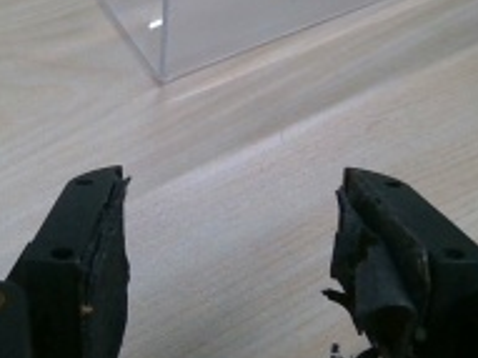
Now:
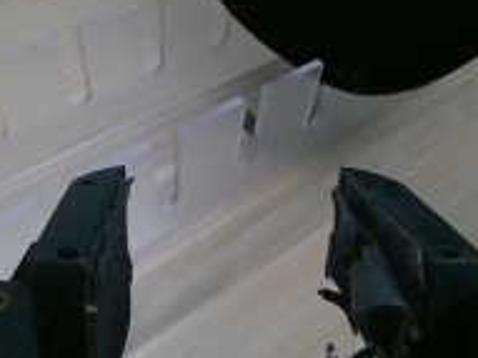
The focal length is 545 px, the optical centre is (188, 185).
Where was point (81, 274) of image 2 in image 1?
on the gripper
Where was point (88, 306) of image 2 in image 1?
on the gripper
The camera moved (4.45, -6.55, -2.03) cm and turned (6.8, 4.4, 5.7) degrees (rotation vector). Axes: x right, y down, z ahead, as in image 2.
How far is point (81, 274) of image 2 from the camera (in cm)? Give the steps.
In image 1: it moves with the camera, so can't triangulate
Depth ~ 7.2 cm
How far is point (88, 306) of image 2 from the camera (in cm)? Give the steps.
In image 1: it moves with the camera, so can't triangulate
Depth ~ 7.3 cm
